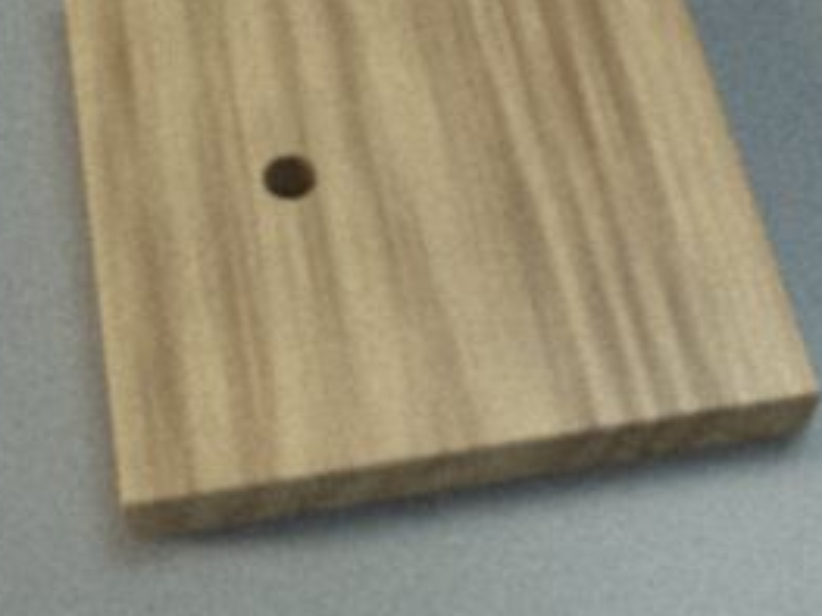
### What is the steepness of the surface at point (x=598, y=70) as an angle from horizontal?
0°.

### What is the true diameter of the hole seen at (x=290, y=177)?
0.4 inches.

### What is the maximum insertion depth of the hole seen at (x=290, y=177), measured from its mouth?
0.4 inches.

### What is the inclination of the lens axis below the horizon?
58°.

